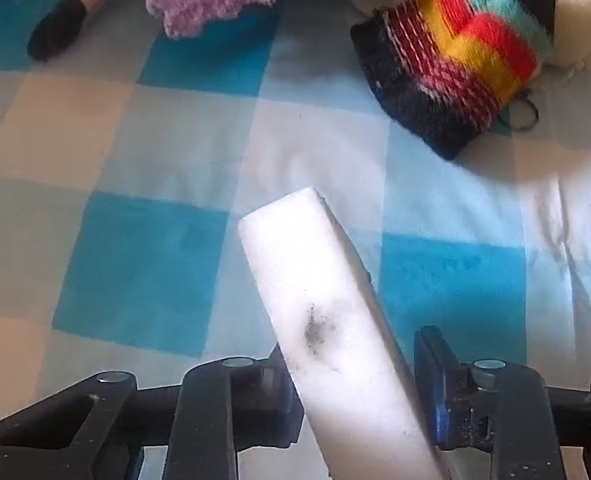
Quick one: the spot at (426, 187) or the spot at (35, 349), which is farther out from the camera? spot at (426, 187)
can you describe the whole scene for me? a white block with a dark smudge sits between two black gripper fingers, over a blue and white checked cloth. along the top edge there are some partly cut-off items, including a striped knitted piece and a purplish fuzzy one.
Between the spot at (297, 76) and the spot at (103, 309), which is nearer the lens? spot at (103, 309)
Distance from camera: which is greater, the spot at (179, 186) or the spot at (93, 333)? spot at (179, 186)
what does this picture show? it shows a black gripper around a white block above a checked cloth, with a few knitted-looking items at the top.
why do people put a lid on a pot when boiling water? the lid traps heat so the water boils faster.
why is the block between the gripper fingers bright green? it's not green, the block is white with a dark smudge on it.
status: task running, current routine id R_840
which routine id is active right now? routine id R_840
